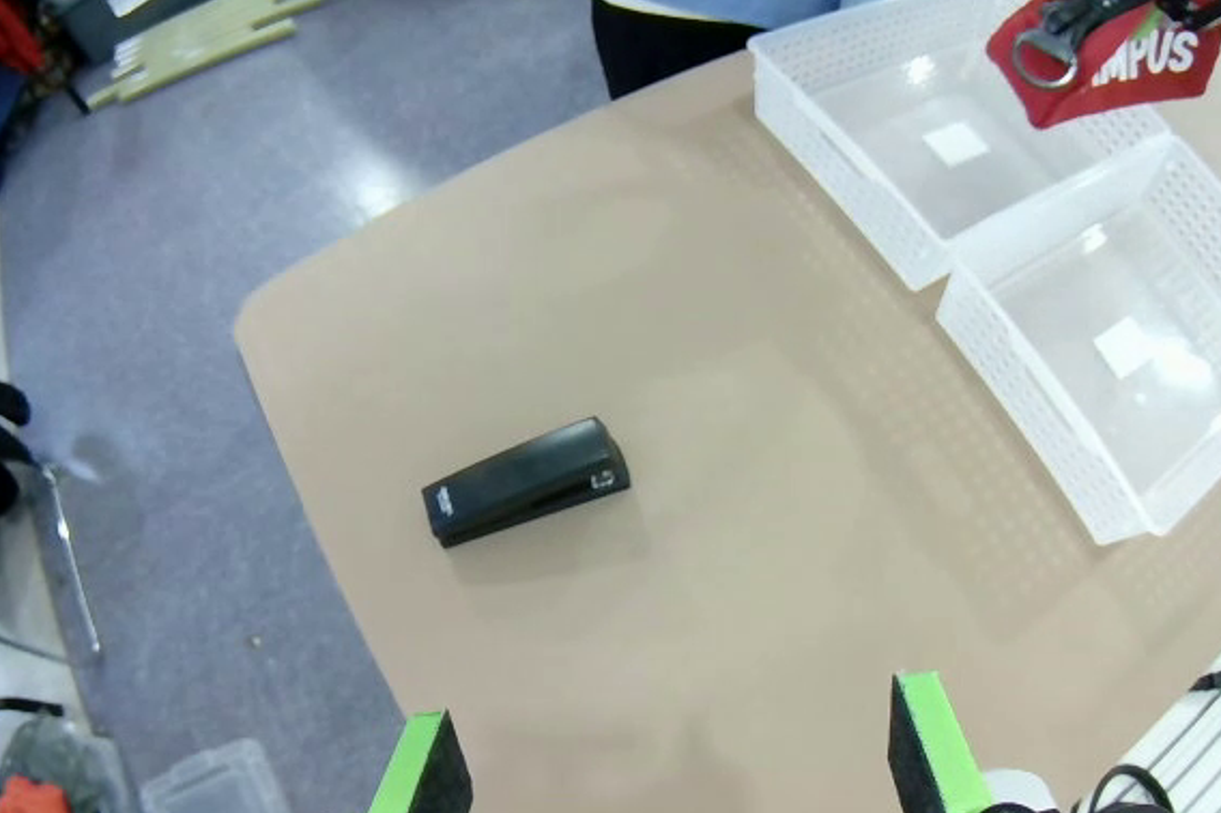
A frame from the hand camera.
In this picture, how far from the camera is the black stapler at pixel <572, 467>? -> 42.6 cm.
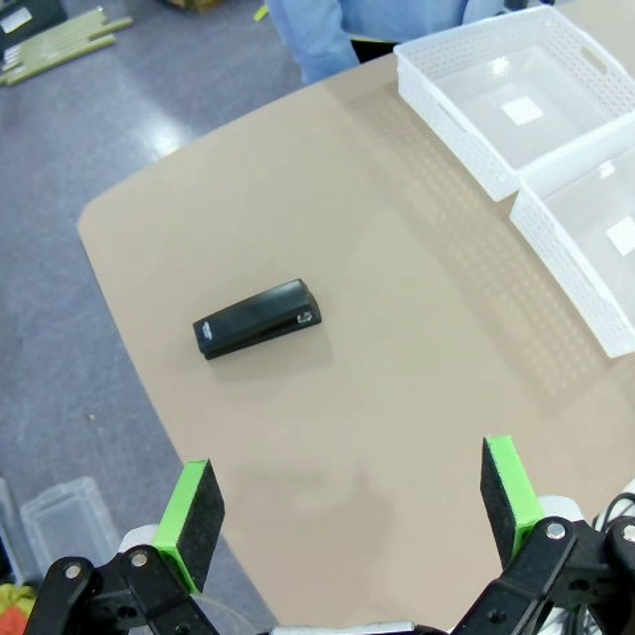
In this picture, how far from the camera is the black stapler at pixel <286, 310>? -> 42.6 cm.
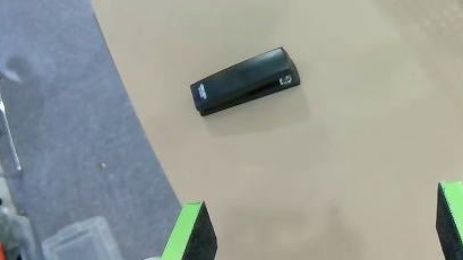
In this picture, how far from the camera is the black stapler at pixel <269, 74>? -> 42.6 cm.
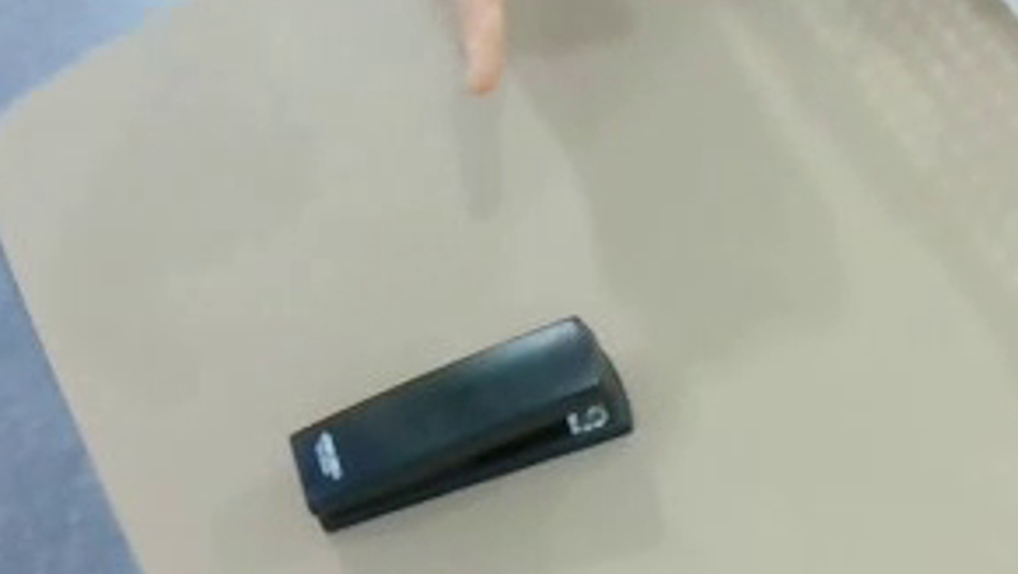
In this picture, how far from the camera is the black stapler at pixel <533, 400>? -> 42.0 cm.
